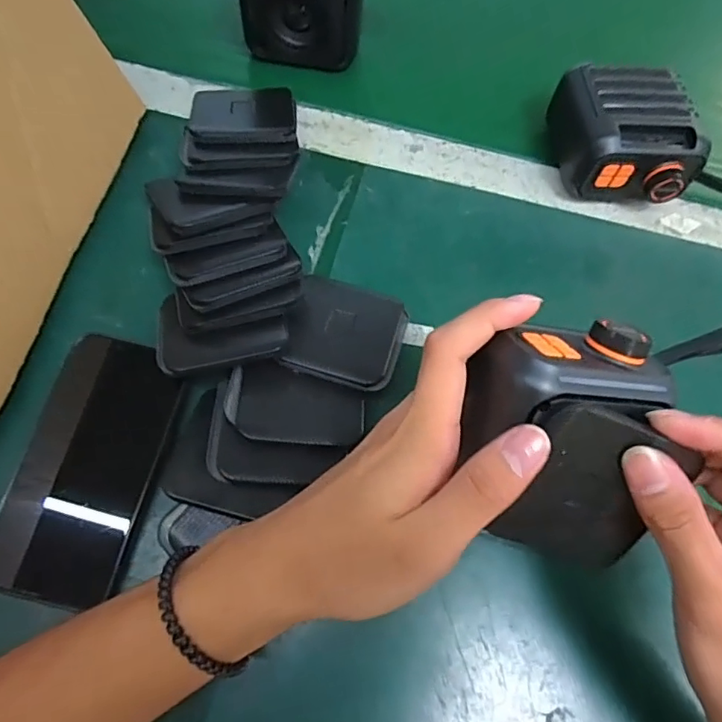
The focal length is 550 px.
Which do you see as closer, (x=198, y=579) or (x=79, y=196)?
(x=198, y=579)

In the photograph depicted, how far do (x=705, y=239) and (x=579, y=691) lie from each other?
0.32 m

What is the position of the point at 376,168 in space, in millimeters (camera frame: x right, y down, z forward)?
(11, -142, 403)

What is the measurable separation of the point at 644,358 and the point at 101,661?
0.27m

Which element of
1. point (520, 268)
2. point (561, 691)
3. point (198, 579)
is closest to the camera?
point (198, 579)

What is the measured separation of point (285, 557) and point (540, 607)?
0.17m

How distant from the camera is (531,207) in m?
0.39

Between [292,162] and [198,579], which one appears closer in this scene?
[198,579]

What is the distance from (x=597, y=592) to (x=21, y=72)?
434mm

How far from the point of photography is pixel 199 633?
0.22 meters

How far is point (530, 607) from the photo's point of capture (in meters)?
0.30

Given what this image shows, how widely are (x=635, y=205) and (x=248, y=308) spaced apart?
0.29 m

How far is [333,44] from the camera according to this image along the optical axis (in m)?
0.41

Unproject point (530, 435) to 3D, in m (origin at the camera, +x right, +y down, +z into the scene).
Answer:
(0.064, 0.028, 0.207)

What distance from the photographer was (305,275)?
0.37 metres

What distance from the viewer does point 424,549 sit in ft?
0.69

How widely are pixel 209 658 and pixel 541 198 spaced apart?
14.16 inches

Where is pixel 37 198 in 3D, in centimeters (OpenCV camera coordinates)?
(-19.1, -9.6, 32.2)

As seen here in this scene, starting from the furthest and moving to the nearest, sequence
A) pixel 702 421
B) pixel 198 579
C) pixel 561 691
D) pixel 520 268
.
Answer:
pixel 520 268 > pixel 561 691 > pixel 198 579 > pixel 702 421

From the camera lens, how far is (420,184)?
398mm

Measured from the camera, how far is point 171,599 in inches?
8.83

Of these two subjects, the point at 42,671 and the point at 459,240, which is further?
the point at 459,240

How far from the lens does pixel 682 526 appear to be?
21.0cm
